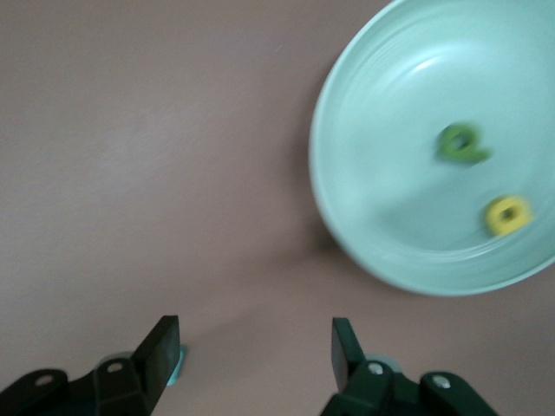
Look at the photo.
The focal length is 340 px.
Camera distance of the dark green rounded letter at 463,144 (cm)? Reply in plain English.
I'd say 22.7 cm.

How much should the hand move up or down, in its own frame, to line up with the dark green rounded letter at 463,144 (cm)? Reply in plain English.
Move the gripper 9.6 cm up.

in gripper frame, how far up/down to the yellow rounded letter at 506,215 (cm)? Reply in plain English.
You'd move 4.6 cm up.

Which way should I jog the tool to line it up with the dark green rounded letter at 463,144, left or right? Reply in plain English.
Looks like right.

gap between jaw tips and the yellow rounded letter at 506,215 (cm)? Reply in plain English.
The yellow rounded letter at 506,215 is 19.6 cm away.

